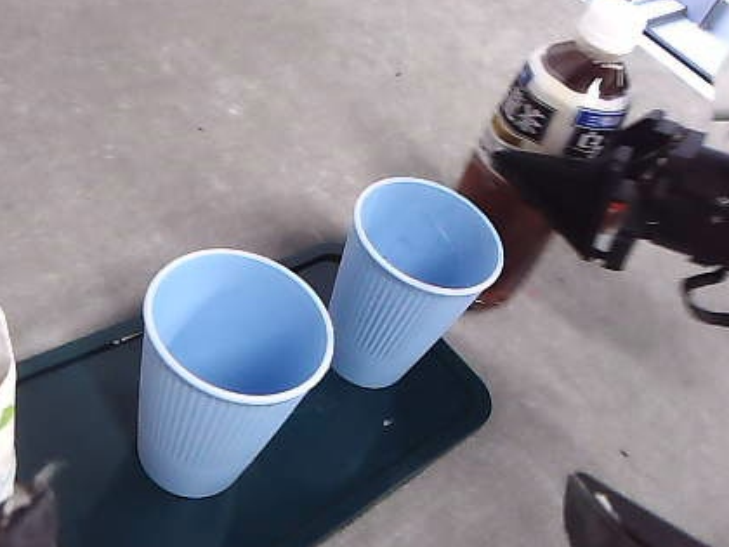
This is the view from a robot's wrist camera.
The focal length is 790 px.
**Question:** How long would a straight line from the surface at 115,101 to the surface at 360,106 be (inches)? Roughly is fine. Answer in a sentence.
**Answer:** A straight line from the surface at 115,101 to the surface at 360,106 would be 8 inches long.

**Question:** Distance from camera to the surface at 563,183: does it exceed 8 inches? (yes/no)
**Answer:** Yes

**Question:** So how far away from us is the surface at 360,106 in this picture (inches)? Roughly is fine. Answer in a sentence.
**Answer:** From where the picture was taken, the surface at 360,106 is about 27 inches away.

**Question:** How far off is the surface at 426,115 from whoever took this picture (inches)? Roughly is fine. Answer in a sentence.
**Answer:** The surface at 426,115 appears at a camera distance of 28 inches.

**Question:** camera distance: the surface at 603,207 less than the surface at 665,282? (yes/no)
**Answer:** Yes

